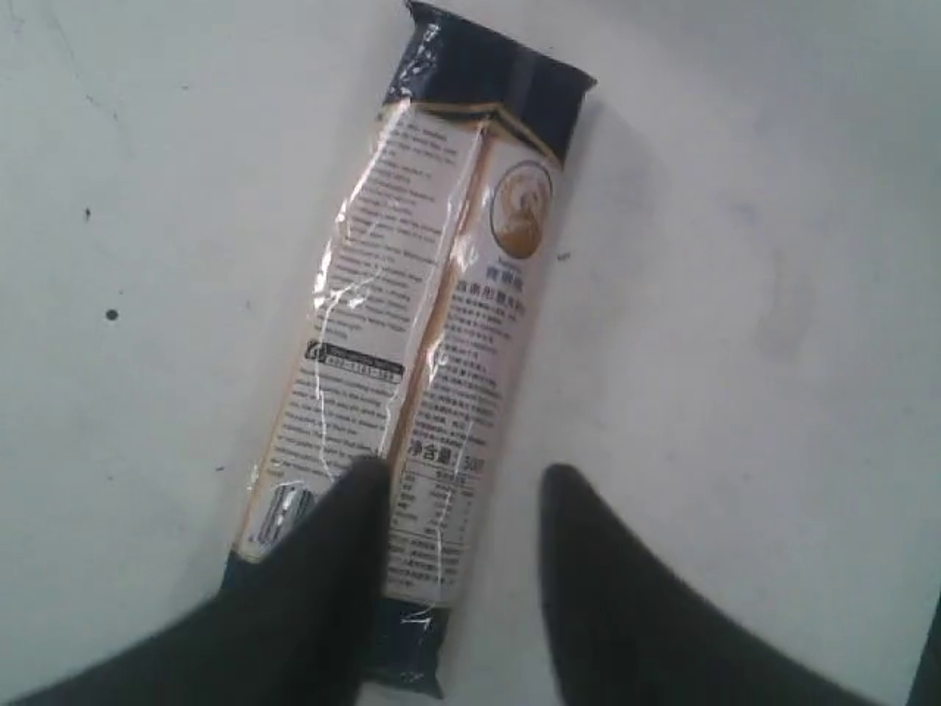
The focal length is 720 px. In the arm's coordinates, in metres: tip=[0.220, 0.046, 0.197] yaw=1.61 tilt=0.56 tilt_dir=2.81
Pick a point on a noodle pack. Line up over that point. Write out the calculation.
Noodle pack: pixel (427, 339)
Spot straight below the gripper: (354, 467)
Error right in the image ≈ 0.025 m
Error up in the image ≈ 0.053 m
Image right, in the arm's axes = (cos(yaw), sin(yaw)) = (cos(1.61), sin(1.61)) = (-0.039, 0.999)
Image up, in the arm's axes = (-sin(yaw), cos(yaw)) = (-0.999, -0.039)
Move = error right × image right + error up × image up = 0.025 × (-0.039, 0.999) + 0.053 × (-0.999, -0.039) = (-0.054, 0.023) m
Goal = tip + move = (0.220, 0.046) + (-0.054, 0.023) = (0.166, 0.069) m
Distance to move = √((-0.054)² + 0.023²) = 0.059 m
Already lined up (within 0.02 m)? 0.059 ≥ 0.02, so no
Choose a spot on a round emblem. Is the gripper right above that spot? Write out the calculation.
Round emblem: pixel (518, 203)
Spot straight below the gripper: (354, 467)
Error right in the image ≈ 0.065 m
Error up in the image ≈ 0.116 m
Image right, in the arm's axes = (cos(yaw), sin(yaw)) = (cos(1.61), sin(1.61)) = (-0.039, 0.999)
Image up, in the arm's axes = (-sin(yaw), cos(yaw)) = (-0.999, -0.039)
Move = error right × image right + error up × image up = 0.065 × (-0.039, 0.999) + 0.116 × (-0.999, -0.039) = (-0.118, 0.060) m
Goal = tip + move = (0.220, 0.046) + (-0.118, 0.060) = (0.102, 0.106) m
Distance to move = √((-0.118)² + 0.060²) = 0.132 m
Lined up (within 0.02 m)? 0.132 ≥ 0.02, so no
